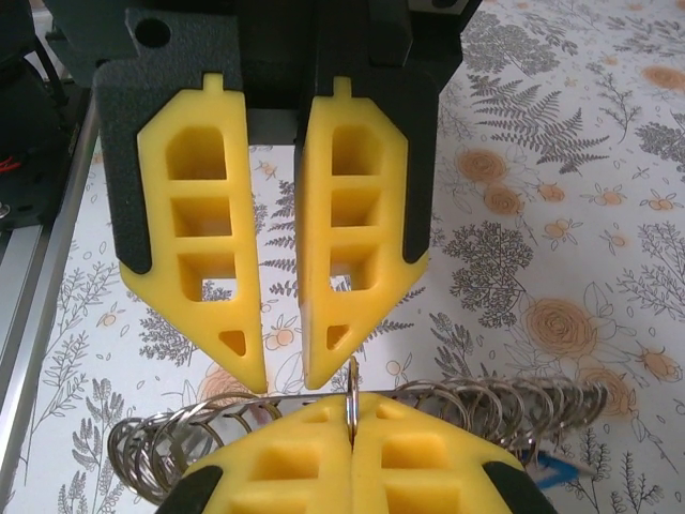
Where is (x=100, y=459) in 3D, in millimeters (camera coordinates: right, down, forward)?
(-127, 105, 214)

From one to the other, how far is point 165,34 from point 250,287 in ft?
0.17

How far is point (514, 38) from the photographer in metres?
0.47

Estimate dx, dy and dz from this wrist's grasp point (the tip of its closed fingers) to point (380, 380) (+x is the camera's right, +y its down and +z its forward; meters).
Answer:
(0.018, 0.034, 0.142)

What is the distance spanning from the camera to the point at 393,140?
8.6 centimetres

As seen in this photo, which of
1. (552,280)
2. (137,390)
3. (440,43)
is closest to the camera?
(440,43)

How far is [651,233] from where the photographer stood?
29.2 centimetres

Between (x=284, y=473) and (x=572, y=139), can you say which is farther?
(x=572, y=139)

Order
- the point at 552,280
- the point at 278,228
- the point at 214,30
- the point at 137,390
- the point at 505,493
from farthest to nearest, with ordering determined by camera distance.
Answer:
the point at 278,228 > the point at 552,280 > the point at 137,390 > the point at 214,30 > the point at 505,493

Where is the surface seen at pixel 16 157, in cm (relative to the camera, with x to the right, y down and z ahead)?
(-27.0, -8.1, 33.9)

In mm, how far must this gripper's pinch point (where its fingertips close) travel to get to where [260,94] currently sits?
84

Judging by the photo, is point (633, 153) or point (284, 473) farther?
point (633, 153)

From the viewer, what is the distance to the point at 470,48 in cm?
45.3

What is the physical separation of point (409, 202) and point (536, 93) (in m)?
0.38

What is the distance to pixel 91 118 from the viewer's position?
0.40 metres

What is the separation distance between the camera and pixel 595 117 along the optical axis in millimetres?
374

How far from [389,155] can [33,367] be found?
266mm

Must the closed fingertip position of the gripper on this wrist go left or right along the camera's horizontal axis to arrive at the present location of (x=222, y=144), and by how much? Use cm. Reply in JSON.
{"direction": "left", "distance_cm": 2.5}

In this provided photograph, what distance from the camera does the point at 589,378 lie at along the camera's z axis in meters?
0.23

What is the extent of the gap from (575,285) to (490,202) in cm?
8.5

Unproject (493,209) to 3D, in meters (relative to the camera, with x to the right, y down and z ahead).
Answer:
(0.110, -0.035, 0.310)

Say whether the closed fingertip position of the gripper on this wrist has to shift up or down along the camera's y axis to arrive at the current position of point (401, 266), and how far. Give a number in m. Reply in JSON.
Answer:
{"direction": "up", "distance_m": 0.034}

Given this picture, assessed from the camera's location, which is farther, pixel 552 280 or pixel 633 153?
pixel 633 153

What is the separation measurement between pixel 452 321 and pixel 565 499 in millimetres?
104

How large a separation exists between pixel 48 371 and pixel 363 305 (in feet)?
0.80

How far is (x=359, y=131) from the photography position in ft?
0.28

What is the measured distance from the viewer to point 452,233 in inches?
11.72
